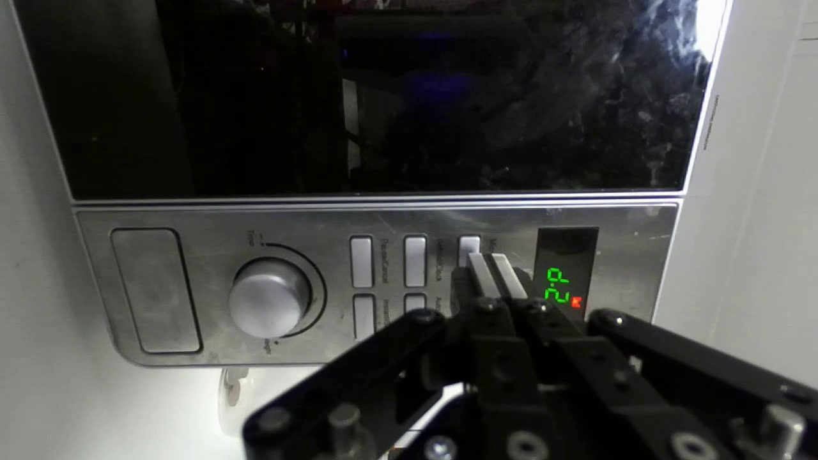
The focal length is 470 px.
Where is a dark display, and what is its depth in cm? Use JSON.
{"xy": [566, 243], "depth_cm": 19.2}
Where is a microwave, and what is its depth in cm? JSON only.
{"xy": [316, 144], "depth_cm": 17.7}
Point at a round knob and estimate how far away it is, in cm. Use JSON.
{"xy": [268, 301], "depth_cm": 18.8}
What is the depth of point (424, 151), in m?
0.178
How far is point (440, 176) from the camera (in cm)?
18.1
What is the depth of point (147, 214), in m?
0.186
